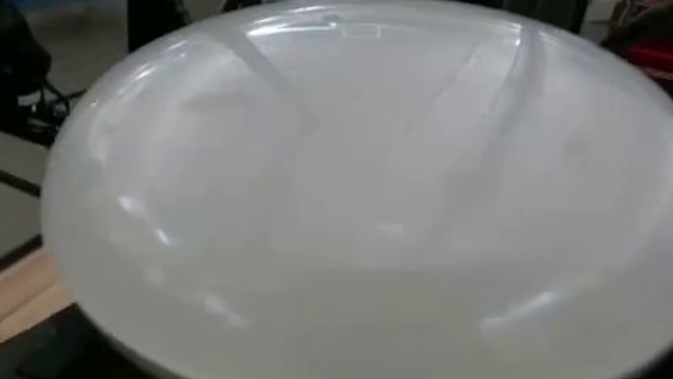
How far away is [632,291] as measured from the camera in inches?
2.37

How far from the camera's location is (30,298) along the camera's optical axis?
0.482 meters

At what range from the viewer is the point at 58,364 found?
59mm

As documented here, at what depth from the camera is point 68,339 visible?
0.065 metres

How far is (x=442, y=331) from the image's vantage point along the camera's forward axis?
0.055m

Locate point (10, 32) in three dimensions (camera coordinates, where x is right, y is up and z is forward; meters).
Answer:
(-0.421, 0.203, 0.657)

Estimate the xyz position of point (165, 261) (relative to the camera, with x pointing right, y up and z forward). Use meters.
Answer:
(-0.019, -0.008, 0.059)

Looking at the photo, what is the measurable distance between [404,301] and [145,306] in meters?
0.028

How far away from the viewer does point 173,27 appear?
569 mm

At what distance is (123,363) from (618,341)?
0.198 ft

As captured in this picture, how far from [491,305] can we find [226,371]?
0.028 metres

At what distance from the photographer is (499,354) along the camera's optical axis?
55 millimetres

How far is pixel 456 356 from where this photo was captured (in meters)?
0.054

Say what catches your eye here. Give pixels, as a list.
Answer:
- white globe [379,225]
